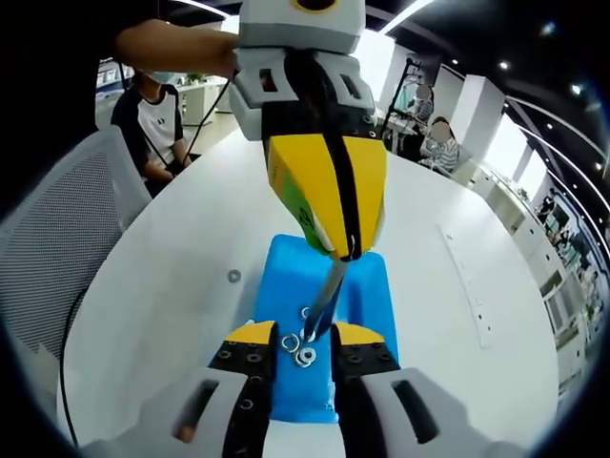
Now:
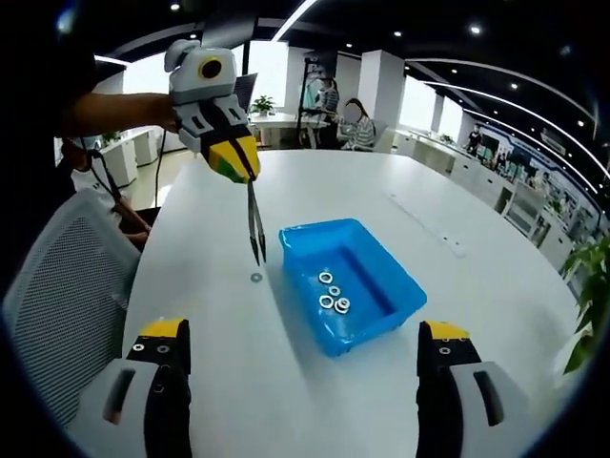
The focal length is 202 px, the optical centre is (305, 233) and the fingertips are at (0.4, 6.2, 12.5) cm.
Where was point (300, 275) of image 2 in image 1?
[272, 295]
